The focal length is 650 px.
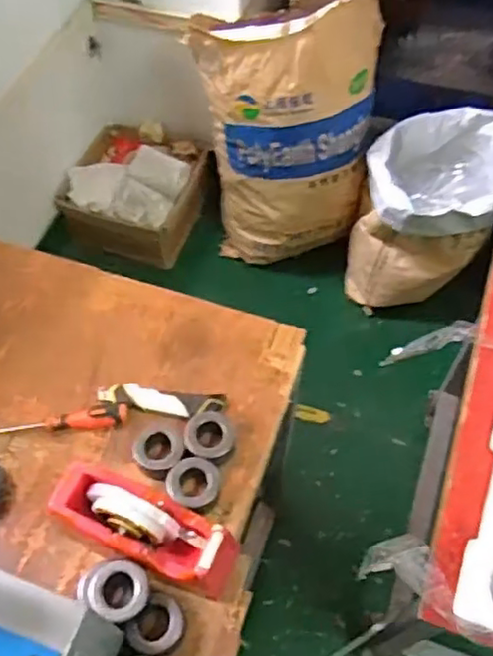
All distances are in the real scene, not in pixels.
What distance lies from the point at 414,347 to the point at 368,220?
2.244 feet

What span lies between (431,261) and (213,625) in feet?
3.501

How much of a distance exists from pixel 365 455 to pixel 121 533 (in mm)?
871

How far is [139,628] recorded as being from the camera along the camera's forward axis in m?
0.687

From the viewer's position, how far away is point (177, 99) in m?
1.768

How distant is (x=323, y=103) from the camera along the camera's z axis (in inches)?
54.05

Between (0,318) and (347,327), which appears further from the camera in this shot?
(347,327)

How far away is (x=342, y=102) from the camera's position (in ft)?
4.596

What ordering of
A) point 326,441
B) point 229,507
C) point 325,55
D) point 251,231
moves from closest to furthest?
point 229,507 → point 325,55 → point 326,441 → point 251,231

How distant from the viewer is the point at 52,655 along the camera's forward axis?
533mm

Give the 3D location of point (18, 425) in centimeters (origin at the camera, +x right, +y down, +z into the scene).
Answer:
(-29.2, 12.5, 83.4)

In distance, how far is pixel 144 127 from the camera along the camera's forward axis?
1786 mm

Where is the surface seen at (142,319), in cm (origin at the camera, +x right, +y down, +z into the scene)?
(-14.5, -1.3, 91.3)

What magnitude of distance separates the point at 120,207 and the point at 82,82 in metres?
0.314

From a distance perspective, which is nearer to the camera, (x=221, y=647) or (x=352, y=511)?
(x=221, y=647)

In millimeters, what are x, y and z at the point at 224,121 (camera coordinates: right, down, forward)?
(-49, -464, 1461)

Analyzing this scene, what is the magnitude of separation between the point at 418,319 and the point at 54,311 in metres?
1.009

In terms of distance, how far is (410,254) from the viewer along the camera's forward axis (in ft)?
4.988

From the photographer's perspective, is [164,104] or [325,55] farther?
[164,104]

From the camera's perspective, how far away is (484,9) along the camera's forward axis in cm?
208.5

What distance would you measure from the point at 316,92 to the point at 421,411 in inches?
28.96

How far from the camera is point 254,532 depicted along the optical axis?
1323 millimetres

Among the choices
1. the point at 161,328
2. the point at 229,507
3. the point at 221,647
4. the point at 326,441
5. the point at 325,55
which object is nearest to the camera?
the point at 221,647
